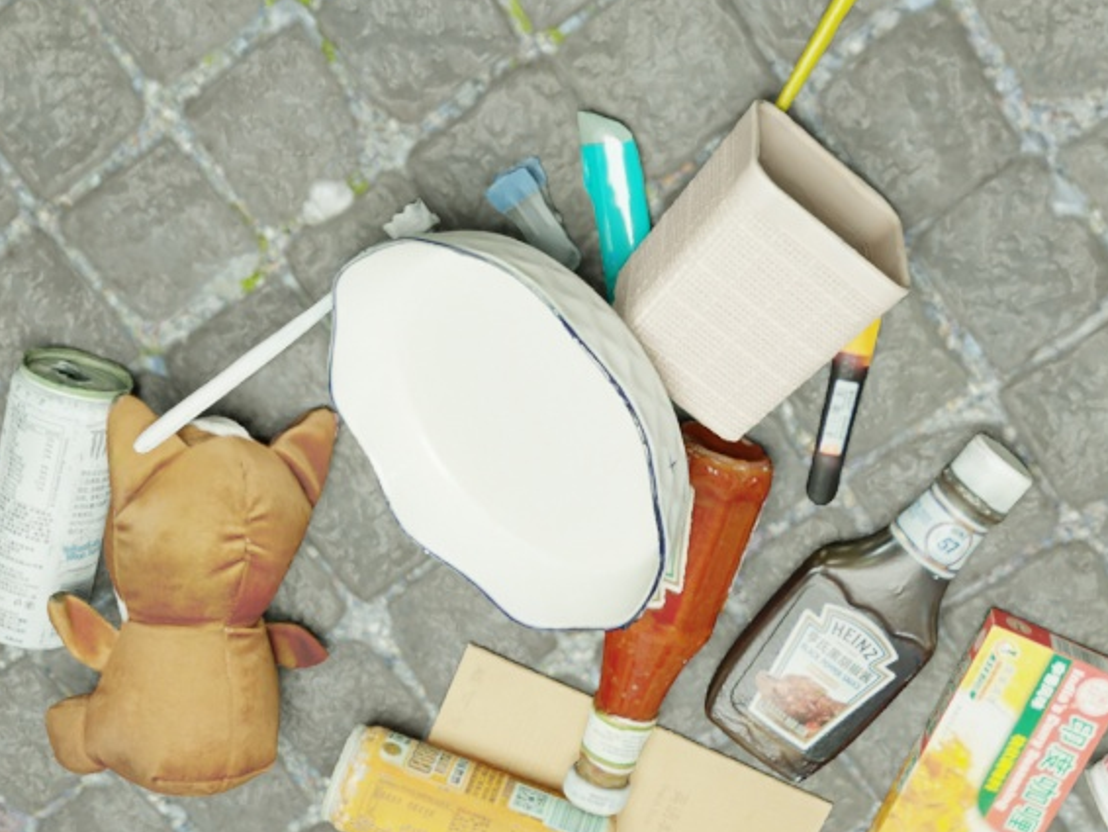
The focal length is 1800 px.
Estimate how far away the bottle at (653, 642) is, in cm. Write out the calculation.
Opposite edges: (732, 440), (594, 813)
Real size ≈ 19.9 cm
Size in the image = √((732 - 594)² + (813 - 440)²) = 398 px
Depth = focal length × real size / size in the image = 1800 × 19.9 / 398 = 90.0 cm
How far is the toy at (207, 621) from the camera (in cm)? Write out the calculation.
Opposite edges: (139, 398), (139, 786)
Real size ≈ 19.4 cm
Size in the image = 786 - 398 = 388 px
Depth = focal length × real size / size in the image = 1800 × 19.4 / 388 = 90.0 cm
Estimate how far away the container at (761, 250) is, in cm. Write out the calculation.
Opposite edges: (862, 179), (670, 401)
Real size ≈ 13.1 cm
Size in the image = √((862 - 670)² + (401 - 179)²) = 294 px
Depth = focal length × real size / size in the image = 1800 × 13.1 / 294 = 80.2 cm
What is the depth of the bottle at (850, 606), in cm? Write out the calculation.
Opposite edges: (1010, 450), (742, 749)
Real size ≈ 19.8 cm
Size in the image = √((1010 - 742)² + (749 - 450)²) = 402 px
Depth = focal length × real size / size in the image = 1800 × 19.8 / 402 = 88.7 cm
